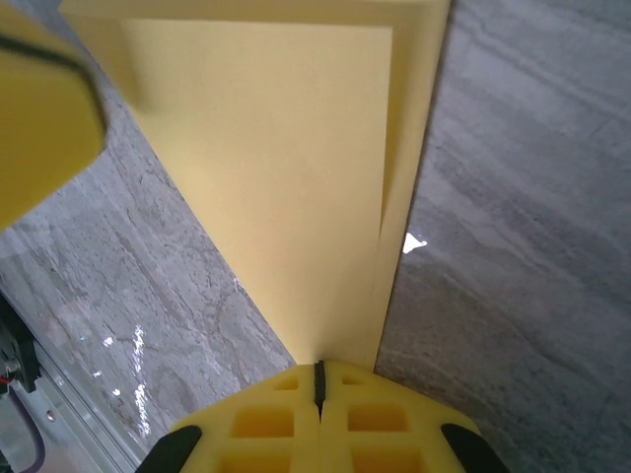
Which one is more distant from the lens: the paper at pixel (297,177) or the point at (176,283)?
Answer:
The point at (176,283).
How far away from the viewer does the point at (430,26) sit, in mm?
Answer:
55 mm.
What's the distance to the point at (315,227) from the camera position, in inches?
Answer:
3.1 in.
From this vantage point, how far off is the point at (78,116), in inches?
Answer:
2.6 in.
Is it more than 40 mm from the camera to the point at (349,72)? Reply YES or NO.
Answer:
YES.
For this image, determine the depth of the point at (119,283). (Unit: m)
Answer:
0.155 m.
